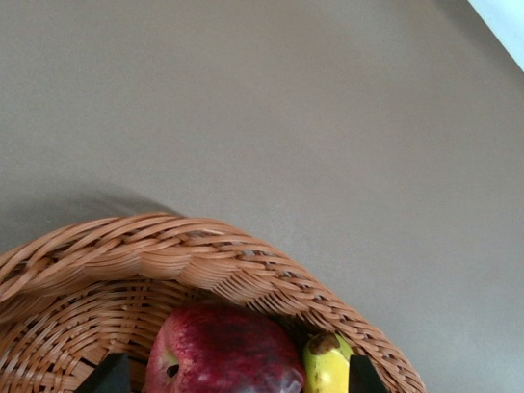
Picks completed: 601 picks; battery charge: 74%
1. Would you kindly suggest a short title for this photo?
Fruit in a Wicker Basket
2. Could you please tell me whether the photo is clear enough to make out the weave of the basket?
Yes, the weave is visible
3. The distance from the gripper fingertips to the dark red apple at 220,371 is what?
0.8 inches
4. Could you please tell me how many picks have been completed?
601 picks
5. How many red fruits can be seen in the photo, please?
One
